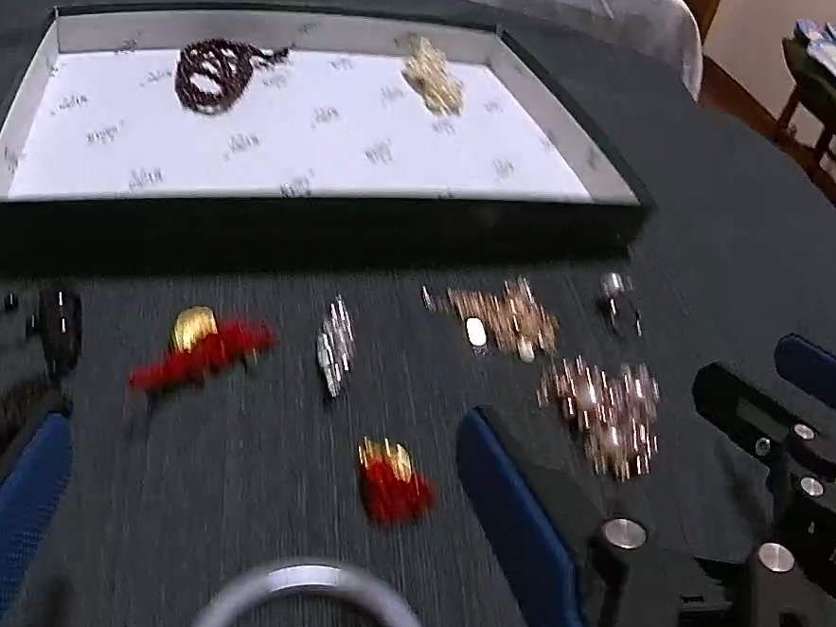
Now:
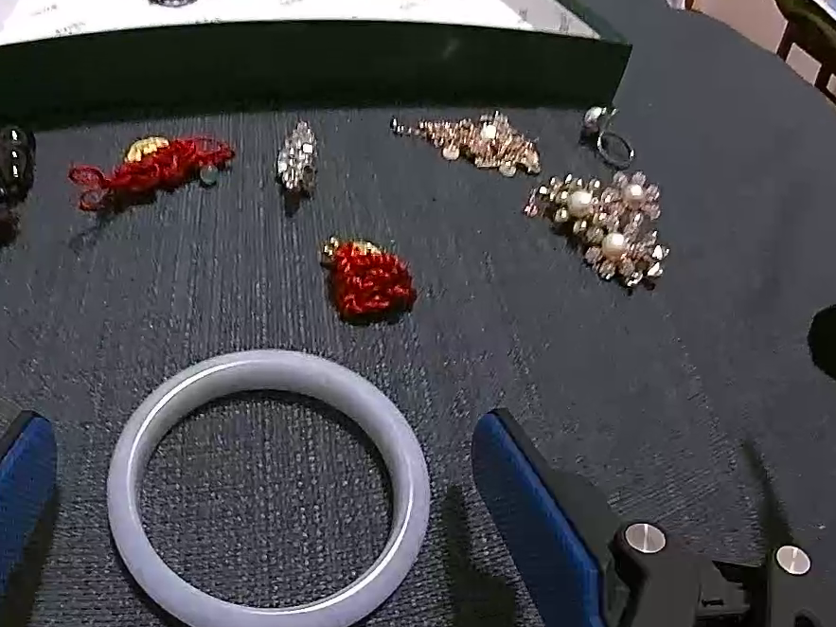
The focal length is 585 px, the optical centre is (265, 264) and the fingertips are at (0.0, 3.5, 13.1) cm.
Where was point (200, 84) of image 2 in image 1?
[242, 248]
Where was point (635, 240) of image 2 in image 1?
[630, 435]
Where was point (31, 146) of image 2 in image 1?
[78, 310]
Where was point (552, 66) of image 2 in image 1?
[575, 227]
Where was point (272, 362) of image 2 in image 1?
[312, 572]
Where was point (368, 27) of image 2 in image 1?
[412, 202]
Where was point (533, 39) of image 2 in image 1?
[559, 207]
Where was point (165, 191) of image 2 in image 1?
[211, 374]
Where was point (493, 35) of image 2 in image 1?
[528, 205]
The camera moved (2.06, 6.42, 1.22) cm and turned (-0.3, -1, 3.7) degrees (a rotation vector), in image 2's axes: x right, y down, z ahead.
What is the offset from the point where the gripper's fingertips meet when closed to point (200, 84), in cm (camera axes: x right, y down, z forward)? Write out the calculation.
Match in image 1: (242, 248)
Lens distortion: small
With the camera's turn undone = (242, 248) rotated by (0.3, 1, -3.7) degrees = (251, 246)
Shift in y = 246 - 84 = 162 px
Pixels from centre = 246 - 264 = -18 px
Depth = (focal length * move down - pixels from centre * move ahead) / shift = (585 * 6.42 - (-18) * 1.22) / 162 = (3755.7 - (-21.96)) / 162 = 3777.66 / 162 = 23.3 cm
Right of the camera ~ -2.7 cm
Down from the camera ~ -7.4 cm
From the fingertips = (right, down, depth) - fingertips = (-2.7, -7.4, 23.3) - (0.0, 3.5, 13.1) = (-2.7, -10.9, 10.2) cm
Between the fingers? no
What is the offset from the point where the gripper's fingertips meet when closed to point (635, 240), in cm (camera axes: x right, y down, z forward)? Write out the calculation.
Match in image 1: (630, 435)
Lens distortion: too large to triangulate
Estimated depth ~ 17.2 cm
Right of the camera ~ 12.7 cm
Down from the camera ~ -0.8 cm
From the fingertips = (right, down, depth) - fingertips = (12.7, -0.8, 17.2) - (0.0, 3.5, 13.1) = (12.7, -4.3, 4.1) cm
Between the fingers? no
